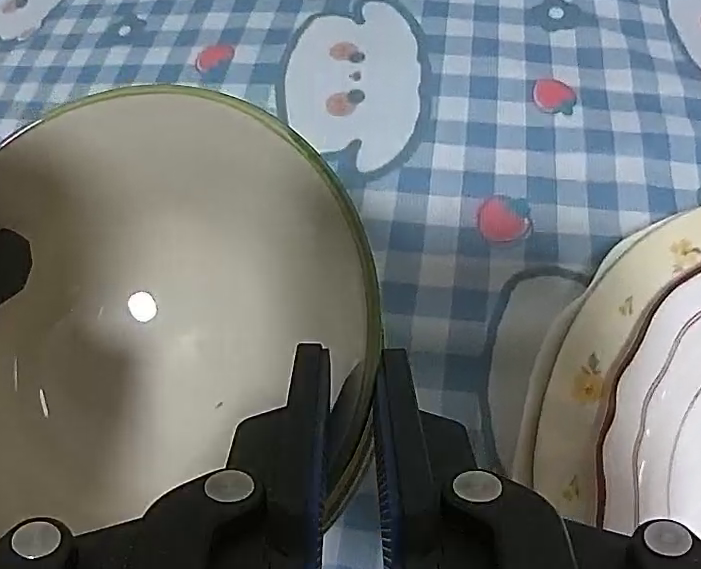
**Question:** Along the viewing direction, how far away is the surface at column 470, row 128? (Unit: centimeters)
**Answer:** About 28.3 cm.

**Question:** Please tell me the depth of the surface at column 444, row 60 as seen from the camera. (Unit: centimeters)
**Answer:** About 30.2 cm.

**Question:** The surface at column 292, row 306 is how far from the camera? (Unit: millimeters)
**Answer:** About 156 mm.

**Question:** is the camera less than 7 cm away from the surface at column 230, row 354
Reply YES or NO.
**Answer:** NO.

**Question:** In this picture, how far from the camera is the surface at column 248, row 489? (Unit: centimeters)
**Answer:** About 7.8 cm.

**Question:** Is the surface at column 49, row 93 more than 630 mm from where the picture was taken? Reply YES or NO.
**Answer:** NO.

